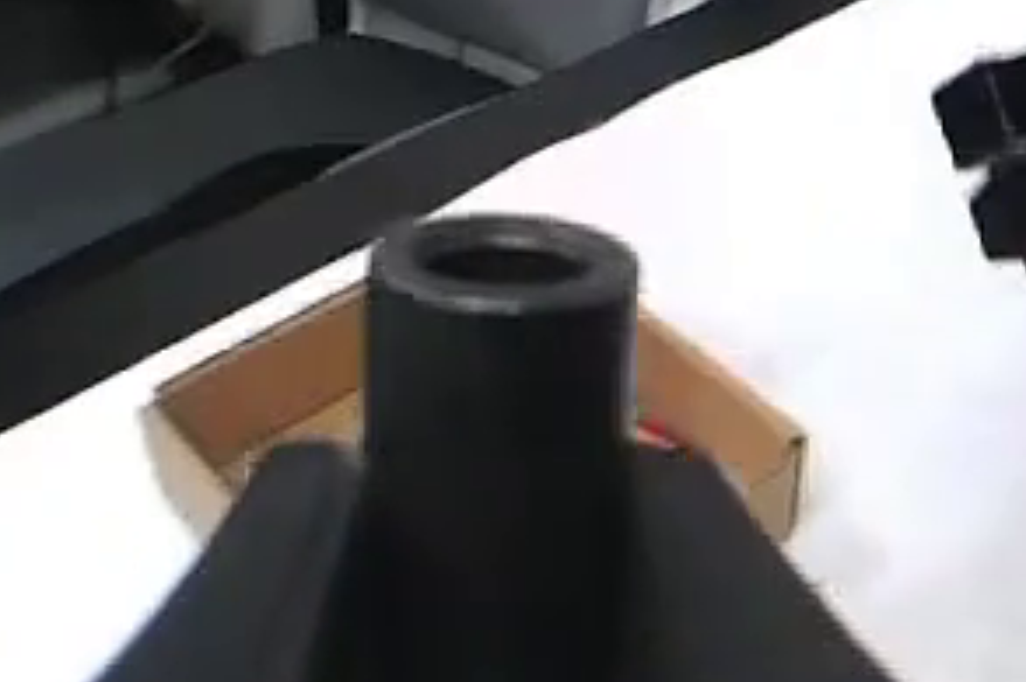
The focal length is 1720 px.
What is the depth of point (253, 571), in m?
0.095
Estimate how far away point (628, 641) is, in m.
0.106
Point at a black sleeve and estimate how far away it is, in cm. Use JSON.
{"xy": [498, 484], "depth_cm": 10.6}
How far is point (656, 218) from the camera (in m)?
0.693
